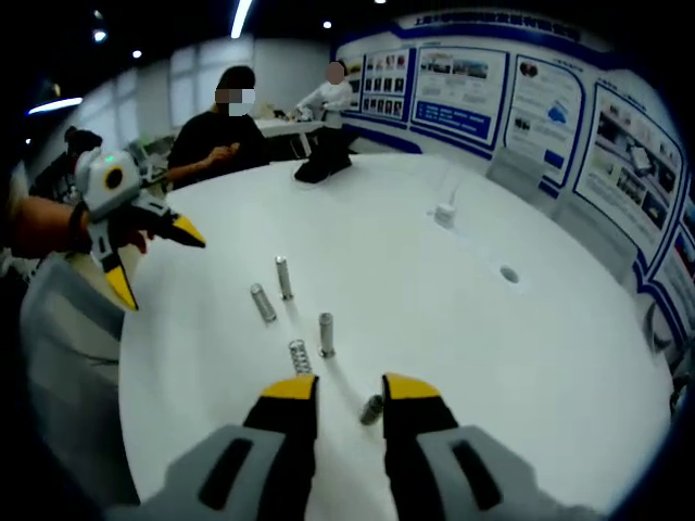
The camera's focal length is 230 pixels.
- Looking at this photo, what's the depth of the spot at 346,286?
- 28.7 centimeters
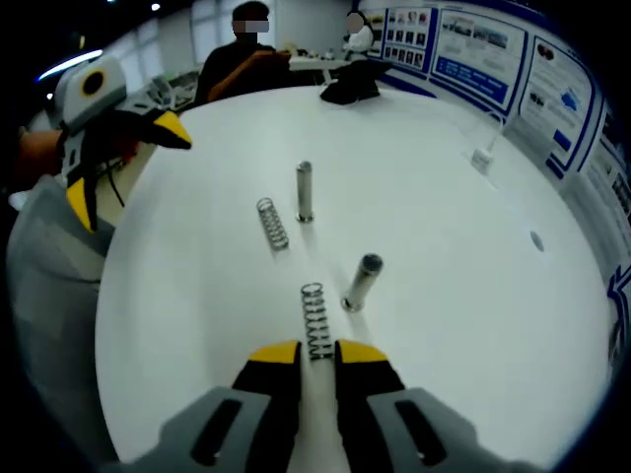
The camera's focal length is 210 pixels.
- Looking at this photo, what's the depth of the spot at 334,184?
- 21.8 centimeters
